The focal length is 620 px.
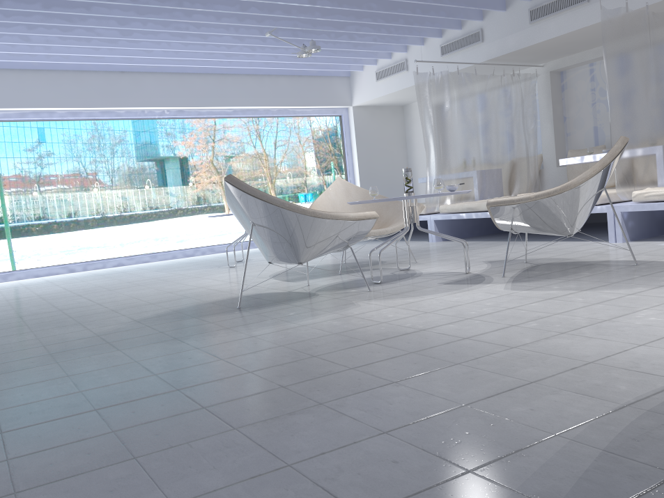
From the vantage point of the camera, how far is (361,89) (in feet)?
30.6

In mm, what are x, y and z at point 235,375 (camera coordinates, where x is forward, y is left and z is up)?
(2056, 320, -422)

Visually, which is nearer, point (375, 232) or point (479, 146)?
point (375, 232)

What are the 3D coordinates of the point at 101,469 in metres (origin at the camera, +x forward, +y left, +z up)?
(1.38, 0.52, -0.49)

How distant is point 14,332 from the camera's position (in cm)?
343

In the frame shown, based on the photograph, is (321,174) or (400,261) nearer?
(400,261)

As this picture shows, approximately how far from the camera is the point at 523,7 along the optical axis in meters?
6.64

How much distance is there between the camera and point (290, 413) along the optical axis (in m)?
1.63

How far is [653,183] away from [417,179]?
5.04 meters

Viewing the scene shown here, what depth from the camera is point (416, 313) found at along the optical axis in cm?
282

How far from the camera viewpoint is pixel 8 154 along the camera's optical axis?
8.70 meters

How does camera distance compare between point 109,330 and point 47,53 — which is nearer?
point 109,330

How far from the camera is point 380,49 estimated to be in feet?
26.6

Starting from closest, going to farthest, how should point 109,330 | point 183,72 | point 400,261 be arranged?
1. point 109,330
2. point 400,261
3. point 183,72

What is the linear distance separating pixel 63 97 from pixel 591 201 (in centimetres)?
630

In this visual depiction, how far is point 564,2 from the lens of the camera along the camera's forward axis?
6.20 m

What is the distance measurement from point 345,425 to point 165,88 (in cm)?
738

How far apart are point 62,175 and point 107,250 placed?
1.27 meters

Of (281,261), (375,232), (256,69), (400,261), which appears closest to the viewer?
(281,261)

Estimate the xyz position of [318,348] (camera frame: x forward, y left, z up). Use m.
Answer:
(2.33, 0.05, -0.38)

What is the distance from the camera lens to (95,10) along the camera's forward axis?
559 centimetres

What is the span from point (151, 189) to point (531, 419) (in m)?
9.07

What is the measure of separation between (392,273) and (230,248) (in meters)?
4.70
